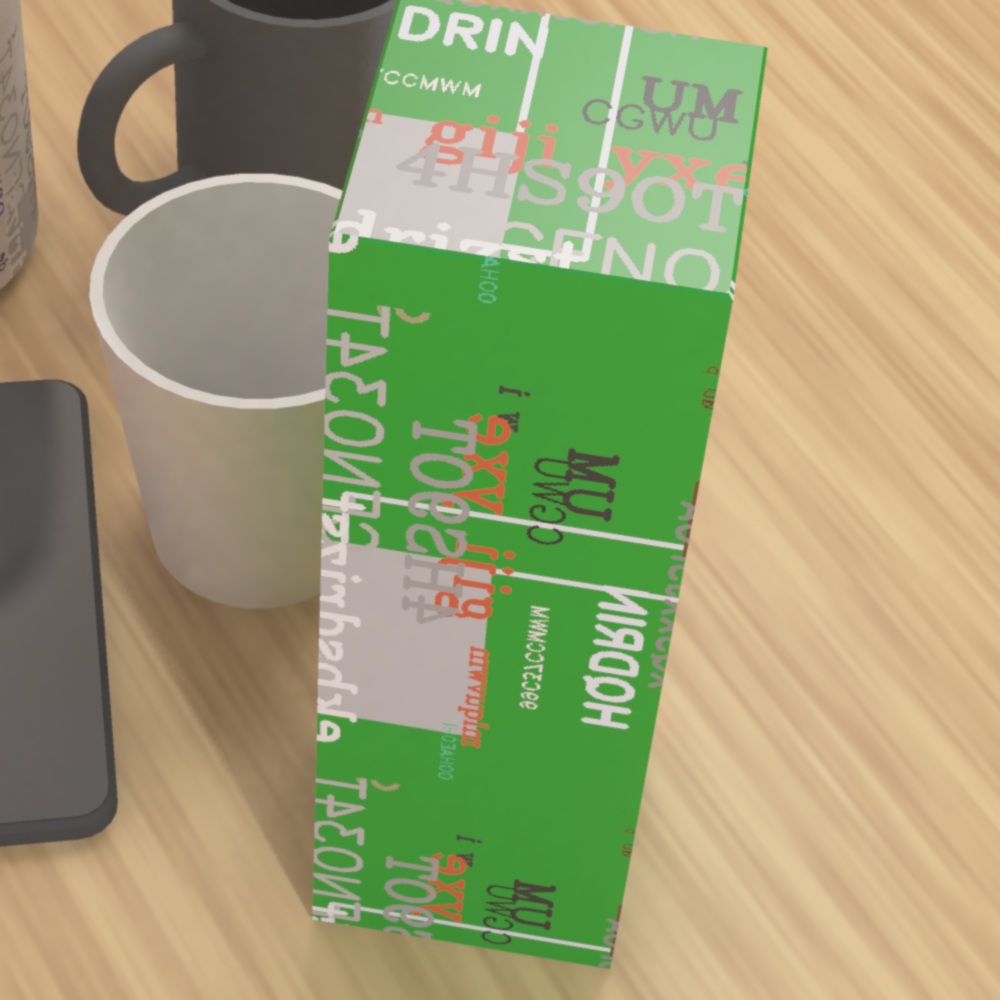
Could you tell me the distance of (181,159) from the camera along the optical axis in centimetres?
75.6

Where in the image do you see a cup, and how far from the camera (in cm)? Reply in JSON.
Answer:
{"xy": [228, 331], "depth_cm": 68.3}

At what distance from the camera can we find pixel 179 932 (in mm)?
616

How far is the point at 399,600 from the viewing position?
528mm

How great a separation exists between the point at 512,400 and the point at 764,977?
0.642ft

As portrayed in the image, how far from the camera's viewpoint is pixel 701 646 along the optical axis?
0.680m

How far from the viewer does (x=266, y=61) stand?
0.701 metres

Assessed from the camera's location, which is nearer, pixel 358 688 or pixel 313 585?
pixel 358 688

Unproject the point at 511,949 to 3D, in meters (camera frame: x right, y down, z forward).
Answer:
(0.003, 0.102, 0.617)

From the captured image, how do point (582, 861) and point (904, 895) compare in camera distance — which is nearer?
point (582, 861)

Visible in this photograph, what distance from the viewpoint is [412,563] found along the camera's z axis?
20.45 inches

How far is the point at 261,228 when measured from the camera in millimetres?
664

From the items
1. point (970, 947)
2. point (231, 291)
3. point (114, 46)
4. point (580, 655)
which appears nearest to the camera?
point (580, 655)

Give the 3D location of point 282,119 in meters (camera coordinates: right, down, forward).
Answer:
(-0.057, -0.100, 0.715)

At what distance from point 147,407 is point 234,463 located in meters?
0.024

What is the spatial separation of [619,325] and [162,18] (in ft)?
1.314

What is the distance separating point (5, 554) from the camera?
674 millimetres

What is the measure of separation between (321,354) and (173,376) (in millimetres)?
38
